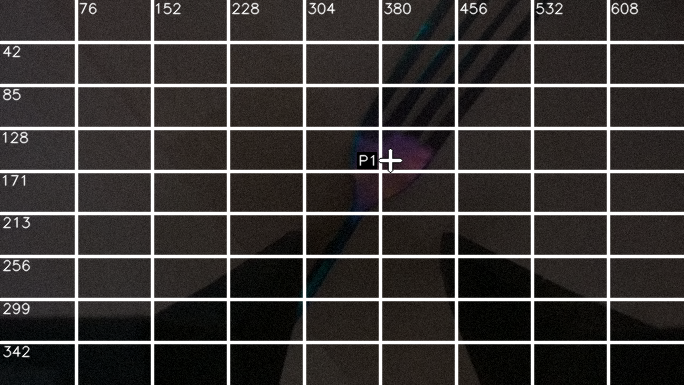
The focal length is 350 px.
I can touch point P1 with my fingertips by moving 0.4 cm right, 2.9 cm up and 0.0 cm forward.
